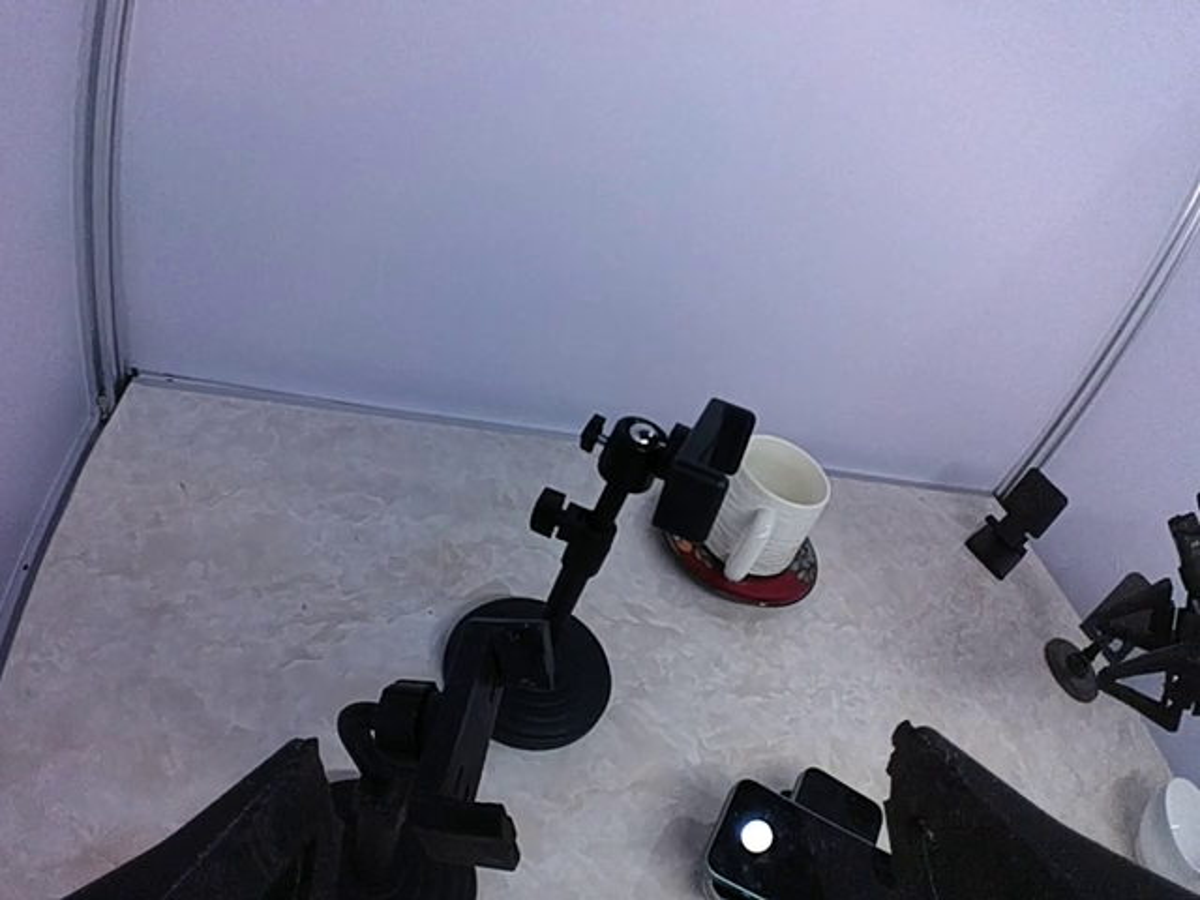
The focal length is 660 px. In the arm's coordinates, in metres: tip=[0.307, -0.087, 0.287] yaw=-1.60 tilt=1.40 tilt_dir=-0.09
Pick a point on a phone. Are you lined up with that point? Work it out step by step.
Phone: pixel (773, 852)
Where the gripper would land if lowered vertically: below the image
Offset right in the image ~ 0.184 m
Offset up in the image ~ 0.077 m
Image right, in the arm's axes = (cos(yaw), sin(yaw)) = (cos(-1.60), sin(-1.60)) = (-0.029, -1.000)
Image up, in the arm's axes = (-sin(yaw), cos(yaw)) = (1.000, -0.029)
Move = offset right * image right + offset up * image up = 0.184 * (-0.029, -1.000) + 0.077 * (1.000, -0.029) = (0.072, -0.186) m
New position = tip + move = (0.307, -0.087) + (0.072, -0.186) = (0.379, -0.273) m
Length of the move = sqrt(0.072**2 + (-0.186)**2) = 0.199 m
Lined up (within 0.02 m)? 0.199 >= 0.02, so no
